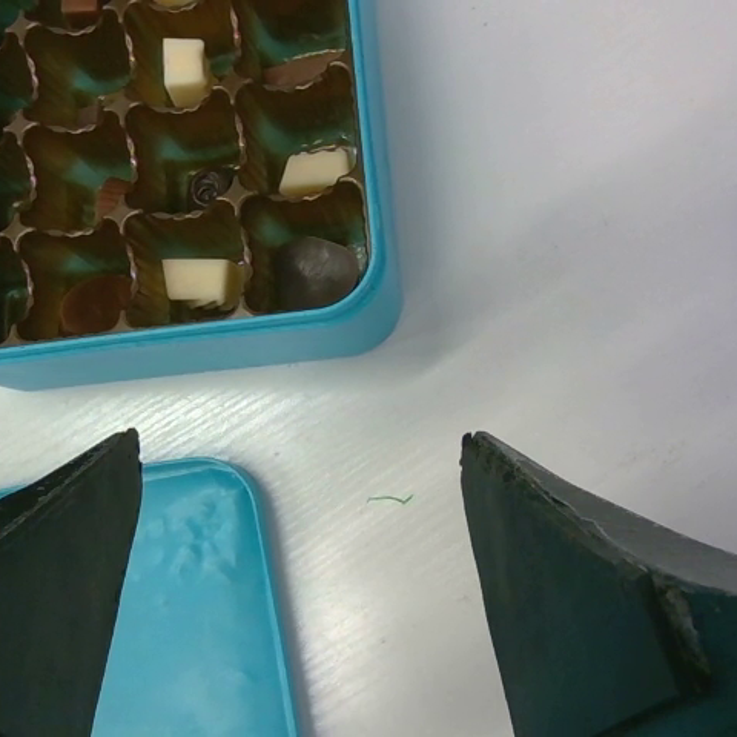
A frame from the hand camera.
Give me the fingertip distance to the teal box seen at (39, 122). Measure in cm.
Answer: It's 19 centimeters.
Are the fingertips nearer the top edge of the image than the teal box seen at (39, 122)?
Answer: No.
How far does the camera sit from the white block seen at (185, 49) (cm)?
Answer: I'd say 26 centimeters.
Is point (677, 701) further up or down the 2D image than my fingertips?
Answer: In the 2D image, point (677, 701) appears further down.
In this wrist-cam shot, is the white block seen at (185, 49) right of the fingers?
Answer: No
